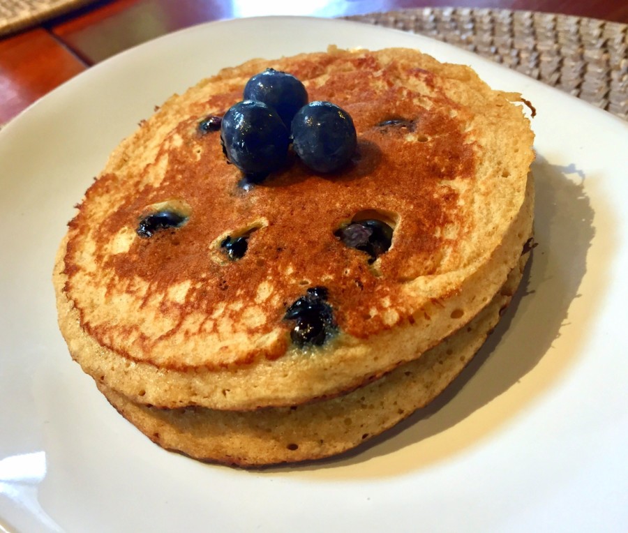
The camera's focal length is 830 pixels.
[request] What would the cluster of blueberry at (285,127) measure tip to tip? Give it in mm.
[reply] 30 mm
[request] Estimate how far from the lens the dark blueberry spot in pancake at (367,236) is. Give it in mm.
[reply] 178 mm
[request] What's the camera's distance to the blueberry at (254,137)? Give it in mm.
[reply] 184 mm
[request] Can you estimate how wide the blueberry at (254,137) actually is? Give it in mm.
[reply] 15 mm
